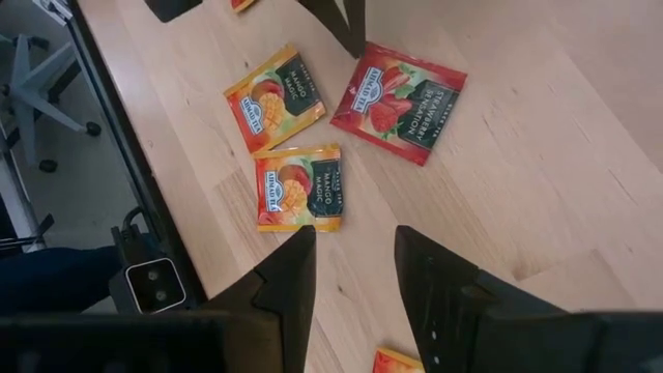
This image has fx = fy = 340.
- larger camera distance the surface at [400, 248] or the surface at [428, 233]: surface at [428, 233]
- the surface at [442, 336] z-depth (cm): 7.4
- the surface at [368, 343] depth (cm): 24.5
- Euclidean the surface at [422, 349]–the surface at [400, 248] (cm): 2.8
